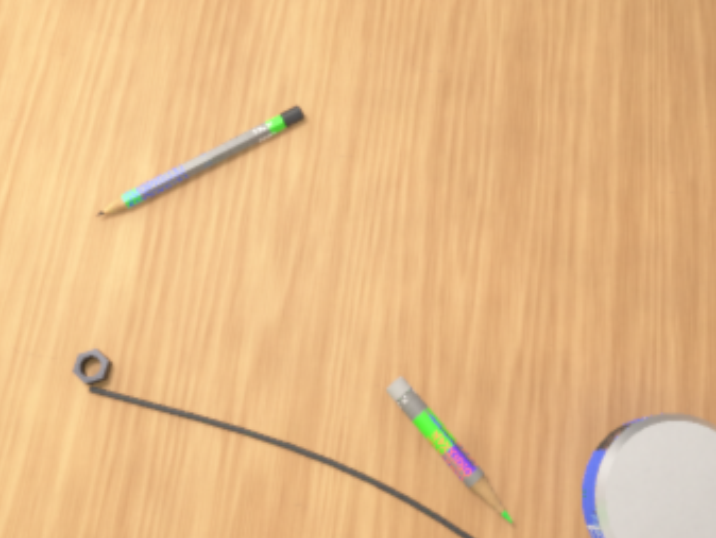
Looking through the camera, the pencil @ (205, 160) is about 0.456 metres away.
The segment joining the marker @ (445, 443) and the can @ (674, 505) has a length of 0.115 metres.
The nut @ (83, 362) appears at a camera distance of 0.432 metres.
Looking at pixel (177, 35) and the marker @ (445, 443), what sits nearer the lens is the marker @ (445, 443).
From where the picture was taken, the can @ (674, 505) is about 0.376 metres away.
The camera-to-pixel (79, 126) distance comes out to 0.472 metres.
